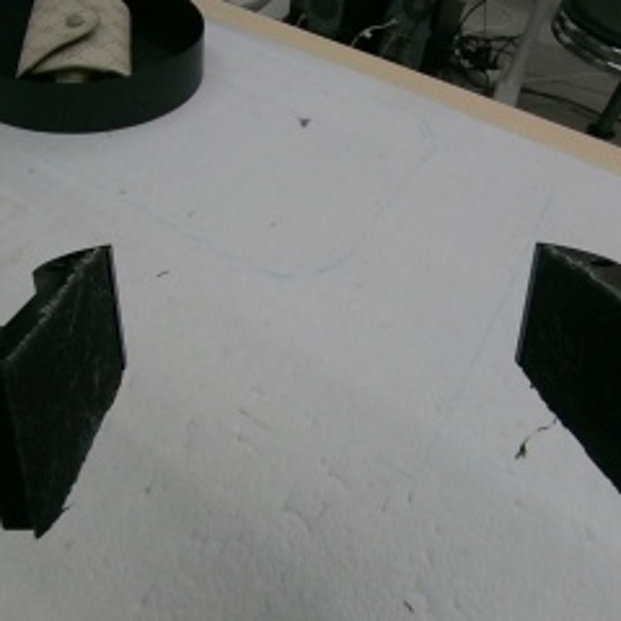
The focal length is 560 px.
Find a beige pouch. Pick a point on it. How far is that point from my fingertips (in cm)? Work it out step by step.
Where the fingertips would meet: at (320, 342), depth ~ 11.2 cm
Beige pouch: at (76, 45), depth ~ 31.5 cm
Forward = object depth - fingertip depth = 31.5 - 11.2 = 20.3 cm
Right of the fingertips ~ -12.1 cm
Down from the fingertips ~ -15.5 cm
Straight-line distance = sqrt(forward**2 + right**2 + down**2) = sqrt(20.3**2 + (-12.1)**2 + (-15.5)**2) = 28.3 cm
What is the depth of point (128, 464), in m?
0.188
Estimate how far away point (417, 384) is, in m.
0.220
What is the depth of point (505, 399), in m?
0.218
